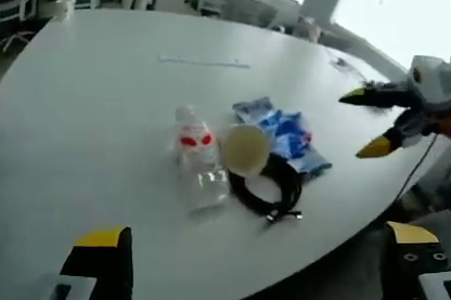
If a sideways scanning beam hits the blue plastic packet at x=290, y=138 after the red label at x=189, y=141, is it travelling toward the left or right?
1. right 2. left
1
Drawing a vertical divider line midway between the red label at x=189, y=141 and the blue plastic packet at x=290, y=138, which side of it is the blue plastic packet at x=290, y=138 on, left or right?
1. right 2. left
1
